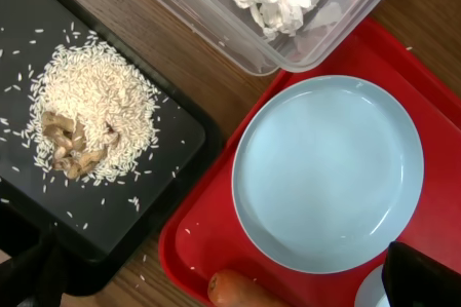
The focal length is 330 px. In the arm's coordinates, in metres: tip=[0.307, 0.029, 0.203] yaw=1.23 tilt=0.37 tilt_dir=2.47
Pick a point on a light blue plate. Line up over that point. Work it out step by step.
Light blue plate: at (330, 164)
Spot straight below the gripper: (193, 154)
Offset right in the picture ≈ 0.131 m
Offset up in the picture ≈ -0.010 m
Picture right, in the arm's axes = (cos(yaw), sin(yaw)) = (cos(1.23), sin(1.23)) = (0.334, 0.942)
Picture up, in the arm's axes = (-sin(yaw), cos(yaw)) = (-0.942, 0.334)
Move = offset right × picture right + offset up × picture up = 0.131 × (0.334, 0.942) + (-0.010) × (-0.942, 0.334) = (0.053, 0.120) m
Target = tip + move = (0.307, 0.029) + (0.053, 0.120) = (0.360, 0.149) m
Length of the move = √(0.053² + 0.120²) = 0.131 m
Already lined up (within 0.02 m)? 0.131 ≥ 0.02, so no
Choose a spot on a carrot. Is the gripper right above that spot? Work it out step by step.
Carrot: at (238, 296)
Spot straight below the gripper: (193, 154)
Offset right in the picture ≈ 0.039 m
Offset up in the picture ≈ -0.122 m
Picture right, in the arm's axes = (cos(yaw), sin(yaw)) = (cos(1.23), sin(1.23)) = (0.334, 0.942)
Picture up, in the arm's axes = (-sin(yaw), cos(yaw)) = (-0.942, 0.334)
Move = offset right × picture right + offset up × picture up = 0.039 × (0.334, 0.942) + (-0.122) × (-0.942, 0.334) = (0.128, -0.004) m
Target = tip + move = (0.307, 0.029) + (0.128, -0.004) = (0.435, 0.025) m
Length of the move = √(0.128² + (-0.004)²) = 0.128 m
Lined up (within 0.02 m)? 0.128 ≥ 0.02, so no
